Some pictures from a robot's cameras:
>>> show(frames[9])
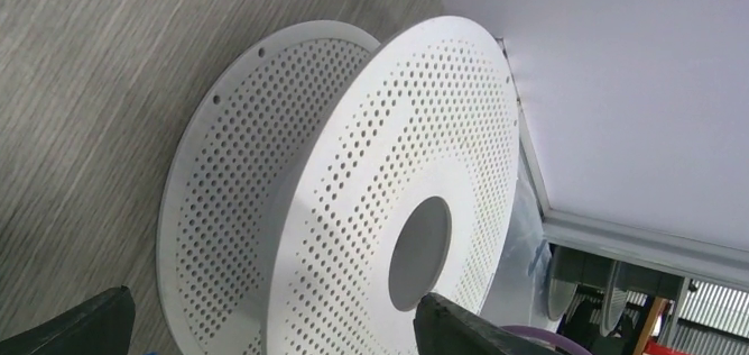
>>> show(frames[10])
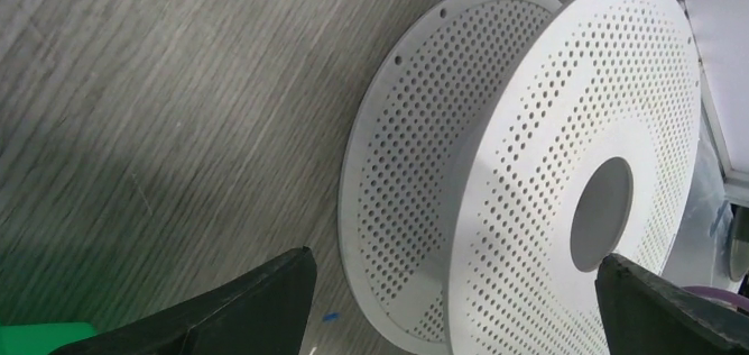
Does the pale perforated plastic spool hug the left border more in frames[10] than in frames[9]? no
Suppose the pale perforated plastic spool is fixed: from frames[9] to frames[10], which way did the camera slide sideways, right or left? left
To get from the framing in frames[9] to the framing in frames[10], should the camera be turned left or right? left
